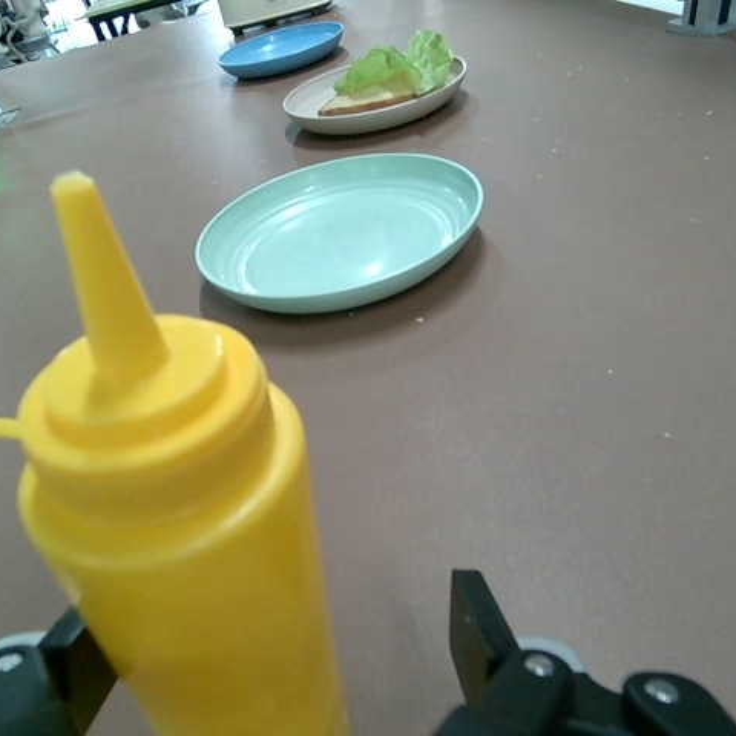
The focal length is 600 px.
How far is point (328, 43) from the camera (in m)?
0.860
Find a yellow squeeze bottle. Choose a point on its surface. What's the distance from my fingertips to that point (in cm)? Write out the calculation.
Where the fingertips would meet: pixel (299, 586), depth ≈ 16.4 cm
Yellow squeeze bottle: pixel (183, 506), depth ≈ 8.3 cm
Ahead = object depth − fingertip depth = 8.3 − 16.4 = -8.1 cm
Right of the fingertips ≈ -1.1 cm
Down from the fingertips ≈ -4.1 cm
Distance = √(ahead² + right² + down²) = √((-8.1)² + (-1.1)² + (-4.1)²) = 9.1 cm
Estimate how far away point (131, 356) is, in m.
0.083
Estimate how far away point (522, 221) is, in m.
0.398
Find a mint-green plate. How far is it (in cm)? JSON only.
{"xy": [342, 233], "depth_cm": 42.2}
